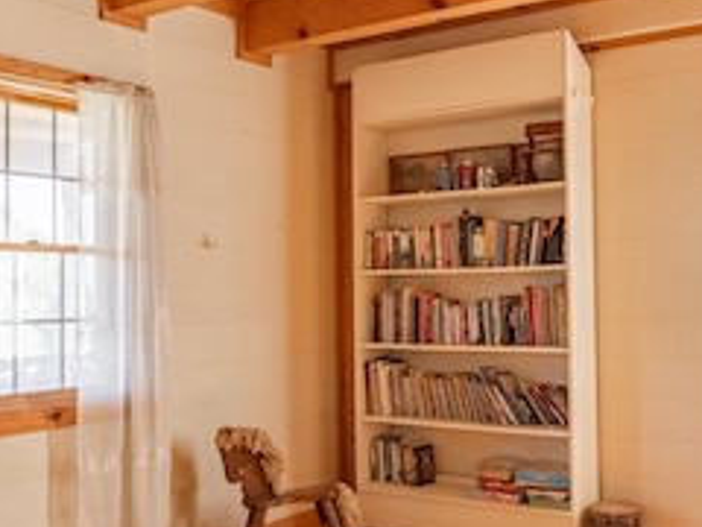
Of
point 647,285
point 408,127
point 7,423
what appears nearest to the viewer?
point 7,423

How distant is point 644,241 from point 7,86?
2797 mm

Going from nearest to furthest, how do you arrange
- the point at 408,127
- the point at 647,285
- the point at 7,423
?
the point at 7,423
the point at 647,285
the point at 408,127

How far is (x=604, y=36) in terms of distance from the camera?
401 centimetres

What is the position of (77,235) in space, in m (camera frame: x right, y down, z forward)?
(-1.09, -0.11, 3.59)

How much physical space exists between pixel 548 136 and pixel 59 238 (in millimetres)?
2227

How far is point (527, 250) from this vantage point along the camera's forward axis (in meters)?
4.04

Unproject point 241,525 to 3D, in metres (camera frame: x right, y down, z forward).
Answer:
(-0.52, 1.27, 4.23)

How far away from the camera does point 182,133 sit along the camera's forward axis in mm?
4046

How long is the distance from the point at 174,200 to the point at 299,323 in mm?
1042

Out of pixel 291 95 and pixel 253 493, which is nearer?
pixel 253 493

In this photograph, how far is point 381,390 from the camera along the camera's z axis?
176 inches

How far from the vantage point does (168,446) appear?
3.77 metres

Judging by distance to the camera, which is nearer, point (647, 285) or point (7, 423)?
point (7, 423)

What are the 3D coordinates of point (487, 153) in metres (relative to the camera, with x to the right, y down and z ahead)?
(0.70, -0.55, 4.37)

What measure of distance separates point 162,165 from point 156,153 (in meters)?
0.11

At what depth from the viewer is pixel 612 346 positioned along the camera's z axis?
405cm

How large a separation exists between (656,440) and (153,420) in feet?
7.38

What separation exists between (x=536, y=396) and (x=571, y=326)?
40cm

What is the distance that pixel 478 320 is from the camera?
4211 mm

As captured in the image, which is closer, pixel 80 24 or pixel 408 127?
pixel 80 24

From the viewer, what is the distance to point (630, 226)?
4.00 metres

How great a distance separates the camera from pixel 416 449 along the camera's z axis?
4465mm
